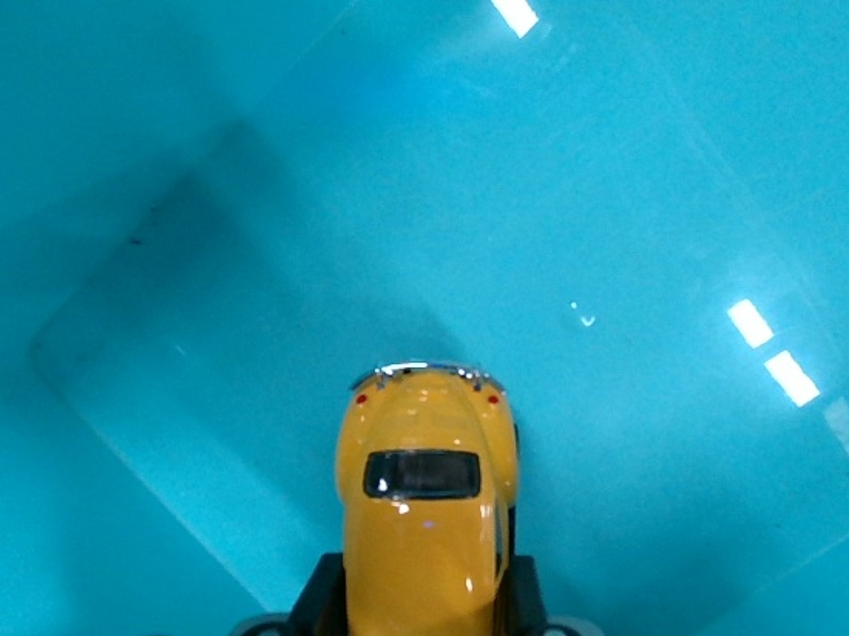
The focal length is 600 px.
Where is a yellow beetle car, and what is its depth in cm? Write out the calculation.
Pixel: (426, 456)
Edges: (345, 551), (510, 551)
Size in the image = 510 - 345 = 165 px
Actual size ~ 3.9 cm
Depth = focal length * actual size / size in the image = 600 * 3.9 / 165 = 14.2 cm
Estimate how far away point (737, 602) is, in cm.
19.5
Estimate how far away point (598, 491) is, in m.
0.192
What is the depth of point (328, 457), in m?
0.197
